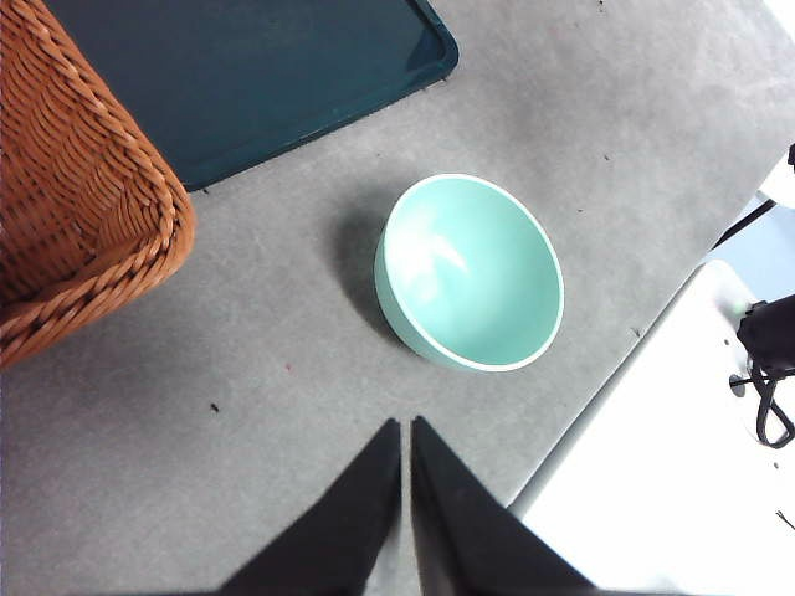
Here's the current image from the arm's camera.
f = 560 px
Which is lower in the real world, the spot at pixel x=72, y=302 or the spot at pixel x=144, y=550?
The spot at pixel x=144, y=550
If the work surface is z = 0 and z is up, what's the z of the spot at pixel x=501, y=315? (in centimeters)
2.5 centimeters
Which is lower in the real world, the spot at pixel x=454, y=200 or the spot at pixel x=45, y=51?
The spot at pixel x=454, y=200
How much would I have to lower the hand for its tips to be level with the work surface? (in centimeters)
18.8 centimeters
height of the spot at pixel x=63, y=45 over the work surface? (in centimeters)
6.2 centimeters
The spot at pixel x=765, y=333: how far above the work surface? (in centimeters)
2.4 centimeters
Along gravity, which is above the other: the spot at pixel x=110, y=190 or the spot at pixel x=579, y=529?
The spot at pixel x=110, y=190
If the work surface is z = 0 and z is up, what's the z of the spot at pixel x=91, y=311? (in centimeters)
6.2 centimeters
